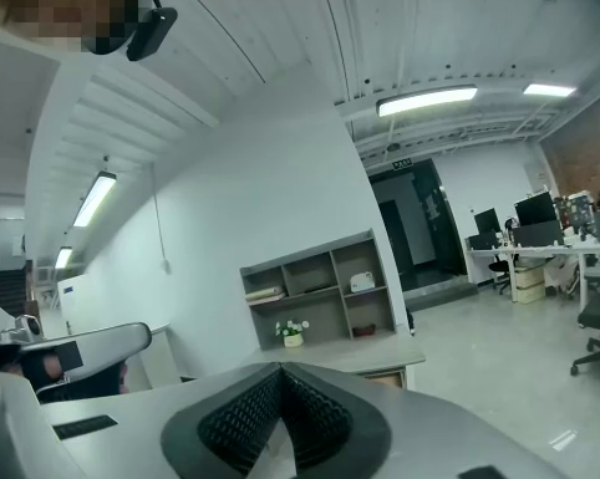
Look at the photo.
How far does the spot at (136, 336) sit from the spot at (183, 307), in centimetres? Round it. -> 169
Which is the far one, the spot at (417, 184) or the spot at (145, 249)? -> spot at (417, 184)
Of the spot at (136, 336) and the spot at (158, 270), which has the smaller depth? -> spot at (136, 336)
